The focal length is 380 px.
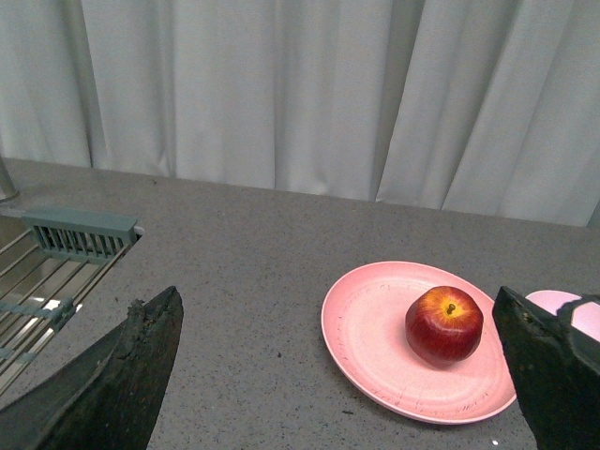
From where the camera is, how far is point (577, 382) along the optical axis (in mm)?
72

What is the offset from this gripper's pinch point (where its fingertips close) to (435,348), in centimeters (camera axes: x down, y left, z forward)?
(10.2, -12.8, 27.8)

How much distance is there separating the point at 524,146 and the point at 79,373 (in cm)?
73.2

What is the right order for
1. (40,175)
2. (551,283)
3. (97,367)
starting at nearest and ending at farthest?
1. (97,367)
2. (551,283)
3. (40,175)

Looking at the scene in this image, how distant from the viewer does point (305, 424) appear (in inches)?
14.00

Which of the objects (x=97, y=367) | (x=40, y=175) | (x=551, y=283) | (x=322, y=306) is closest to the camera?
(x=97, y=367)

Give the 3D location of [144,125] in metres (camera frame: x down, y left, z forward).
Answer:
(-0.203, 0.297, 0.715)

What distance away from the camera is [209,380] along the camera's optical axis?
0.390 metres

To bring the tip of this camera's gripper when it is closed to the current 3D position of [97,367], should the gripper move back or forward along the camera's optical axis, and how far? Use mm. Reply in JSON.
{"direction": "back", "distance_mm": 33}

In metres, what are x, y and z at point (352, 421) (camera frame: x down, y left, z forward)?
(0.185, -0.052, 0.361)

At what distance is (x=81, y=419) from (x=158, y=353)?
0.024m

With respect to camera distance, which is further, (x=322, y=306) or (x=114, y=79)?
(x=114, y=79)

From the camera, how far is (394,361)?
0.415 m

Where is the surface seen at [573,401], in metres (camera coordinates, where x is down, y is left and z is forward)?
(0.034, -0.054, 0.073)

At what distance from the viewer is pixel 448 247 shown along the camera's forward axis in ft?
2.025

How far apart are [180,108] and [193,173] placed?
134mm

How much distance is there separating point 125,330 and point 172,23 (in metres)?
0.665

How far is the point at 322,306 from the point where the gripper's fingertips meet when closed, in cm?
39.6

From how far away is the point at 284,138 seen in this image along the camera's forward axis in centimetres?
69.6

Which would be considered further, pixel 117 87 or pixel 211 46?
pixel 117 87

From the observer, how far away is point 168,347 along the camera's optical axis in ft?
0.294

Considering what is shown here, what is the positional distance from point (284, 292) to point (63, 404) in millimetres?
450

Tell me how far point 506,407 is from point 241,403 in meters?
0.270

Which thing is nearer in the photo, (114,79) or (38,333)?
(38,333)

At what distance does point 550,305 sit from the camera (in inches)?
18.40

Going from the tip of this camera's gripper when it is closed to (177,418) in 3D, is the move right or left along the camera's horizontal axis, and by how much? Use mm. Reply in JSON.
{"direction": "left", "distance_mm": 126}

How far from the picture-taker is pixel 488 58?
1.882 feet
